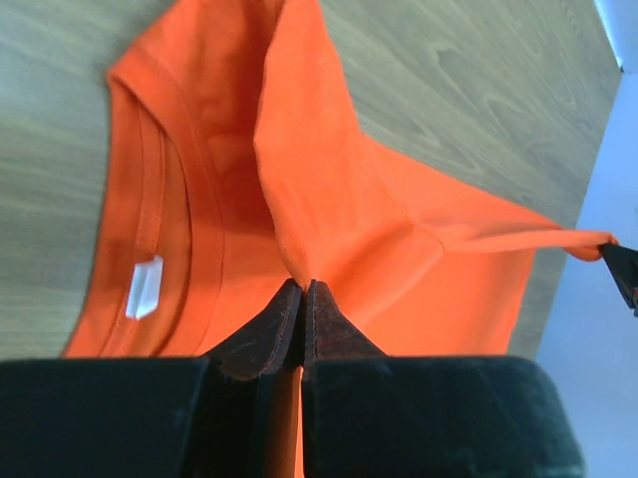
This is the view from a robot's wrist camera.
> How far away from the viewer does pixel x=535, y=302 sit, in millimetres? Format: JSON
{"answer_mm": 666}
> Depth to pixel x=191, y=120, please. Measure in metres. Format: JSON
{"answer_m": 0.212}
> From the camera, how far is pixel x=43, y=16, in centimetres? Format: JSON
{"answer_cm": 16.7}
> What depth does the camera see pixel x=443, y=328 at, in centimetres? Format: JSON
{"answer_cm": 46.7}
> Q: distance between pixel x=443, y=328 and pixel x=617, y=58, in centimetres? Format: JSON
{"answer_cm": 61.7}
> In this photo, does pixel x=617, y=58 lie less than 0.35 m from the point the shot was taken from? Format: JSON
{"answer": false}
